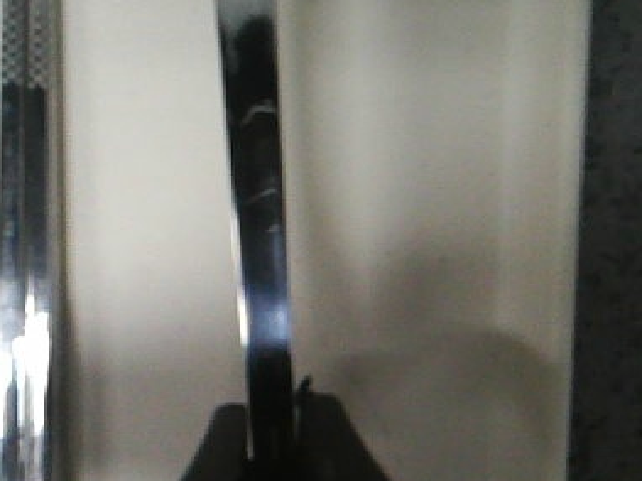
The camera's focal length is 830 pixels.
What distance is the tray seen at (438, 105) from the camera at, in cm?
It's about 13.0 cm away.

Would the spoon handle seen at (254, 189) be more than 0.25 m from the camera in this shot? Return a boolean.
false

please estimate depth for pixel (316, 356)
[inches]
Close to 5.3 in.

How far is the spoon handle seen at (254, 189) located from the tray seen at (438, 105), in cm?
~3.2 cm

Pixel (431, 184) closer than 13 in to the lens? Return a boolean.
true

